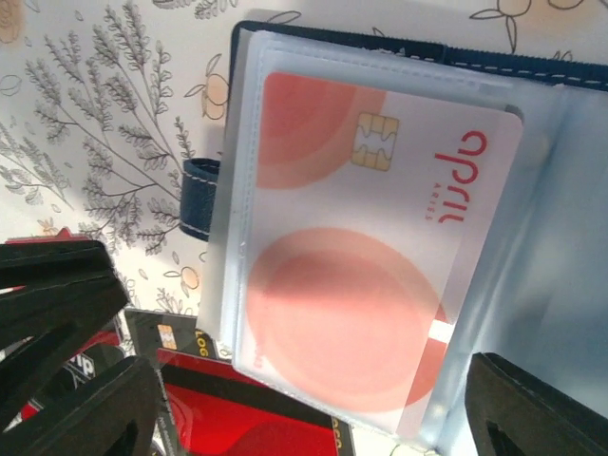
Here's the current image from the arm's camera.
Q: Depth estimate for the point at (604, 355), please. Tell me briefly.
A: It's 84 millimeters away.
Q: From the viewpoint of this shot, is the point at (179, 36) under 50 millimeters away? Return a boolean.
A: false
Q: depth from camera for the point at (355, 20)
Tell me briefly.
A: Its depth is about 97 millimeters.
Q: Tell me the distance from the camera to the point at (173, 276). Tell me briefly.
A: The depth is 159 millimeters.
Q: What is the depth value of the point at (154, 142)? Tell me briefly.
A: The camera is 144 millimeters from the point at (154, 142).
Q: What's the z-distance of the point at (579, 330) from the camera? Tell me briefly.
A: About 85 millimeters from the camera.
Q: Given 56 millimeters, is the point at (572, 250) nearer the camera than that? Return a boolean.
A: false
